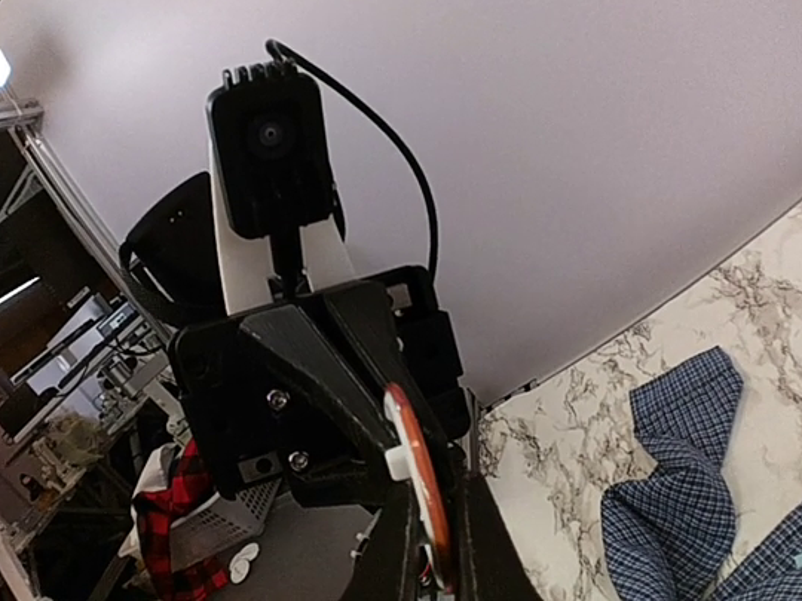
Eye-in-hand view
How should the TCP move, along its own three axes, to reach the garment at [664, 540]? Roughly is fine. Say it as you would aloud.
right by one hundred seventy-seven millimetres, down by two hundred forty-three millimetres and forward by one hundred fourteen millimetres

